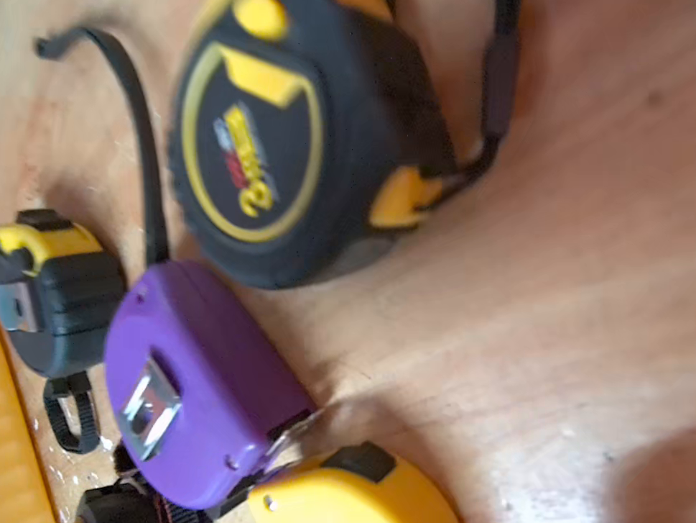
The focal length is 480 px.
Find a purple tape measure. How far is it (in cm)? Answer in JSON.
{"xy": [197, 384], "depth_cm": 14.3}
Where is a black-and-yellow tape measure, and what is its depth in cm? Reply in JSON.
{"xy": [271, 136], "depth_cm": 9.7}
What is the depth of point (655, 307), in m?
0.092
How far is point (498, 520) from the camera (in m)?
0.124
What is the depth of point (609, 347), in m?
0.099
